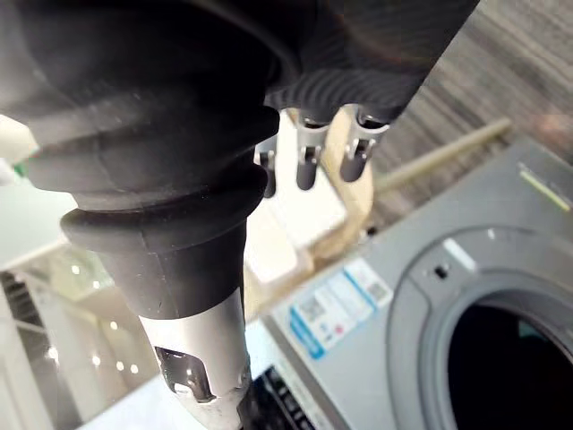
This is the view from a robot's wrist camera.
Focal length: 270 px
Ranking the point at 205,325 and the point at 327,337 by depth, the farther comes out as the point at 327,337.
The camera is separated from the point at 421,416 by 0.278 m.
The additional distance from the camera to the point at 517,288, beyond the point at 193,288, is 0.310 m.
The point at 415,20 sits 0.057 m from the camera.
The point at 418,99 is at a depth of 0.721 m.
